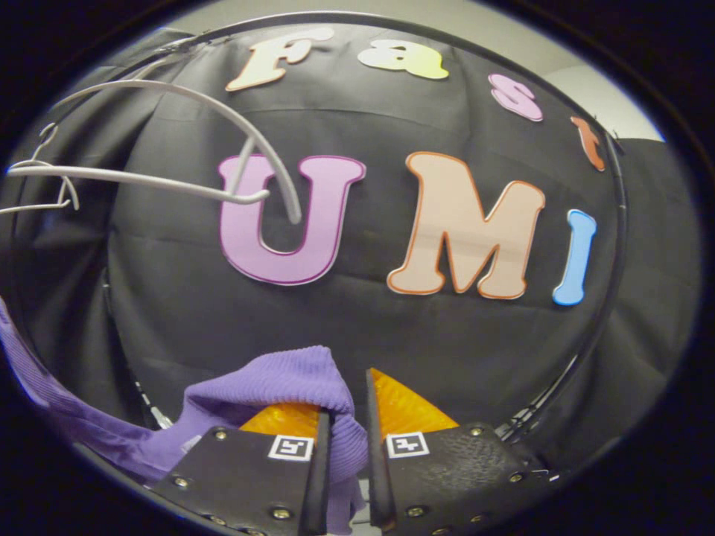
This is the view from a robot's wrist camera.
**Question:** Say the depth of the spot at pixel (512, 216). I need it in inches. Just the number.
**Answer:** 17.1

**Question:** How far away from the viewer does the spot at pixel (416, 182) sit, in inches? Just the number.
**Answer:** 16.9

**Question:** Please tell me the depth of the spot at pixel (348, 114) as seen from the camera. I need it in inches. Just the number.
**Answer:** 16.3

**Question:** Is the spot at pixel (233, 397) nearer to the point the photo was taken from than the spot at pixel (326, 223)?
**Answer:** Yep.

**Question:** is the spot at pixel (523, 238) closer than 30 inches to the camera
**Answer:** Yep.

**Question:** What's the camera's distance to the spot at pixel (386, 167), in inches? Just the number.
**Answer:** 16.9

